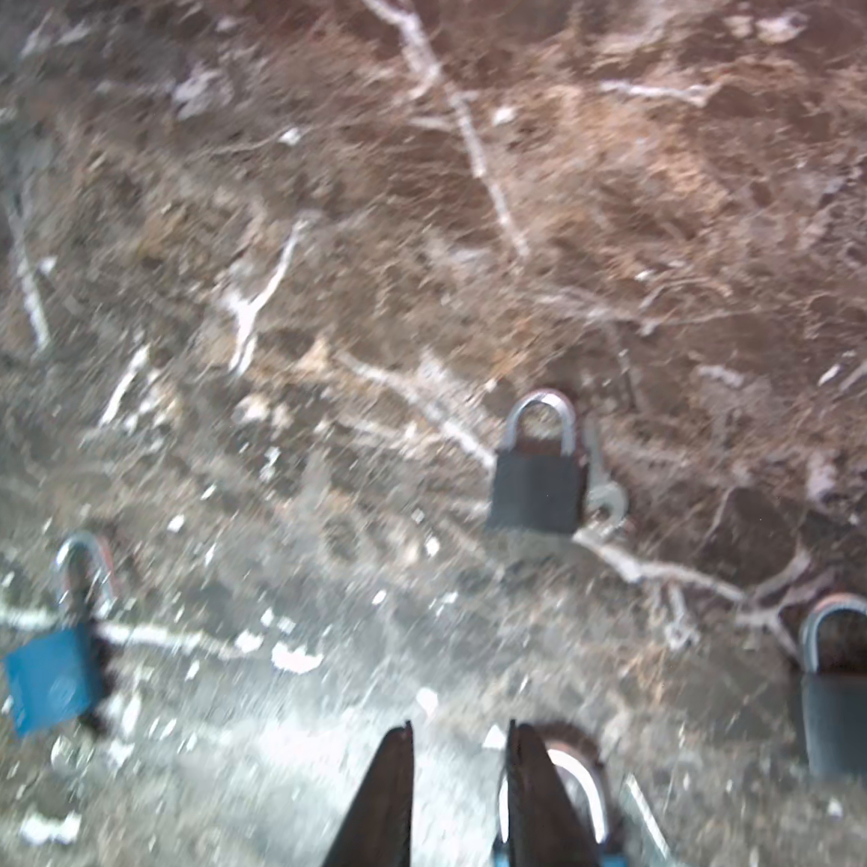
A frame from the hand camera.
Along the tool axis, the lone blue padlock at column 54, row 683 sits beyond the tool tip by 0.092 m.
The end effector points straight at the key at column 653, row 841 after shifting 0.070 m to the right and 0.098 m down.
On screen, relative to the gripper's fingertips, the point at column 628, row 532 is higher.
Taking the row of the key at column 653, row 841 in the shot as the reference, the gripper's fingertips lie above it.
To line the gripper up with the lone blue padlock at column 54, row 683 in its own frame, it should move 0.168 m to the left and 0.086 m down.
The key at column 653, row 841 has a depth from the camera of 0.173 m.
